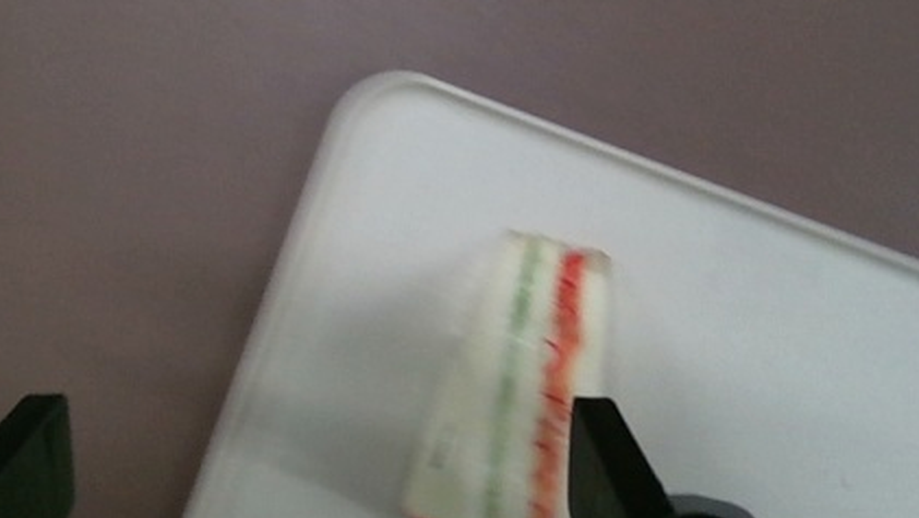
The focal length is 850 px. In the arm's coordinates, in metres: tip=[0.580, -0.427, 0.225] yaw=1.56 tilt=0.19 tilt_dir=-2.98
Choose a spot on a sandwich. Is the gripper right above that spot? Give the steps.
Sandwich: pixel (518, 409)
Where the gripper would land: (377, 259)
Gap right in the image ≈ 0.061 m
Gap up in the image ≈ -0.059 m
Image right, in the arm's axes = (cos(yaw), sin(yaw)) = (cos(1.56), sin(1.56)) = (0.011, 1.000)
Image up, in the arm's axes = (-sin(yaw), cos(yaw)) = (-1.000, 0.011)
Move = gap right × image right + gap up × image up = 0.061 × (0.011, 1.000) + (-0.059) × (-1.000, 0.011) = (0.060, 0.060) m
Target = tip + move = (0.580, -0.427) + (0.060, 0.060) = (0.640, -0.367) m
Length of the move = √(0.060² + 0.060²) = 0.085 m
Lined up (within 0.02 m)? 0.085 ≥ 0.02, so no
